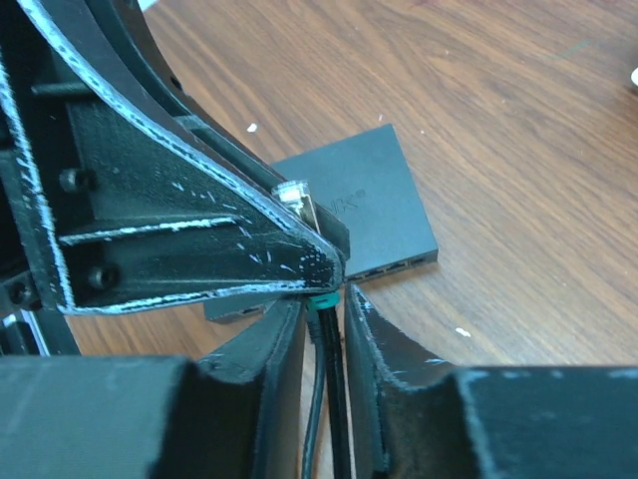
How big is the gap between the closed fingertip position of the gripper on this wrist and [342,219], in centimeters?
11.8

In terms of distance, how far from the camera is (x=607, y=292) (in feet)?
0.769

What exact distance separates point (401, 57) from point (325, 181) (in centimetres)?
13.8

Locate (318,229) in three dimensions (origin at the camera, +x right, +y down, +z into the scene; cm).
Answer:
(-0.3, -0.5, 12.6)

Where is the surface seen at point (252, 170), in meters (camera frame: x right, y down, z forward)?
(-0.024, -0.024, 0.126)

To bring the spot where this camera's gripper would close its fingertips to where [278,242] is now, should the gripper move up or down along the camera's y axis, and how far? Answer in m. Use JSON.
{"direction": "up", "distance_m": 0.019}

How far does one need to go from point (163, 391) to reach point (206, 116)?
0.114 m

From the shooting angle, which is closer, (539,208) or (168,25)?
(539,208)

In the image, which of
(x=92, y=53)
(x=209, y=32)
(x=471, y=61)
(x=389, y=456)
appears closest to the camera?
(x=389, y=456)

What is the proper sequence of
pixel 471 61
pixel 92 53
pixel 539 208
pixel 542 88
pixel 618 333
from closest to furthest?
pixel 92 53, pixel 618 333, pixel 539 208, pixel 542 88, pixel 471 61

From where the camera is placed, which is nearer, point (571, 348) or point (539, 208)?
point (571, 348)

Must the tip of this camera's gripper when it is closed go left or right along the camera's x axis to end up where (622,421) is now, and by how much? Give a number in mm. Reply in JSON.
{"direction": "right", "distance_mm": 25}

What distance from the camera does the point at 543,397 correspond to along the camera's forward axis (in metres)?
0.033

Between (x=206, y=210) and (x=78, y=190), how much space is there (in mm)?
35

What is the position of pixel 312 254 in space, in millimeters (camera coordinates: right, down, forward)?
(-4, 3, 117)

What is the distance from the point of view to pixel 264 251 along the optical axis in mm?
117

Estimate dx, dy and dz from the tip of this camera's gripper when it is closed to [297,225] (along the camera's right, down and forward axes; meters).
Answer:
(-0.007, -0.024, -0.034)

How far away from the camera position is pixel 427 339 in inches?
9.78

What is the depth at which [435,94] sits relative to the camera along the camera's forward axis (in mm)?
306

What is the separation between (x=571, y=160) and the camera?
265 millimetres

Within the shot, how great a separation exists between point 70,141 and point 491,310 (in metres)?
0.233

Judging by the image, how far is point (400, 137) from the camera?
30.0 centimetres

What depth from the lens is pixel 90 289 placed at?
0.114 meters

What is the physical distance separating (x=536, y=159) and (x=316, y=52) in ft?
0.674

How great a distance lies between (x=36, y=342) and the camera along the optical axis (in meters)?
0.321

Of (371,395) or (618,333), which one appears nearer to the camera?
(371,395)

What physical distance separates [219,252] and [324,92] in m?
0.251
